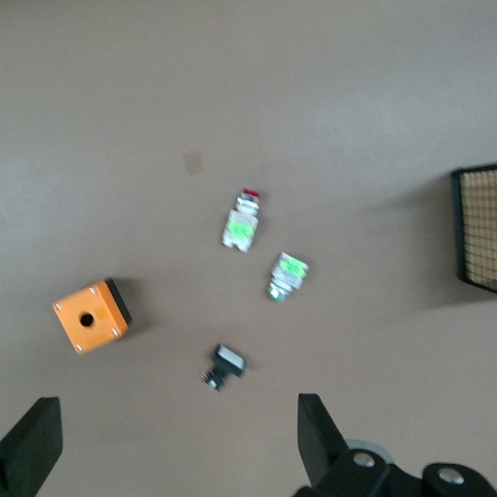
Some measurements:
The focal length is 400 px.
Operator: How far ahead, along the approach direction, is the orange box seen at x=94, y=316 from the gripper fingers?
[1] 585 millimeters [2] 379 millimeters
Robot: 2
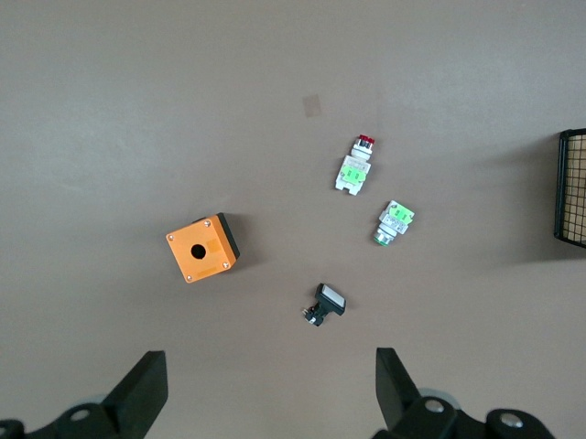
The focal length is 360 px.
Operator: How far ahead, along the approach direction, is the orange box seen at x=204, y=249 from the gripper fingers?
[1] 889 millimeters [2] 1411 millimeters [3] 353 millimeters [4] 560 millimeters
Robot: 3
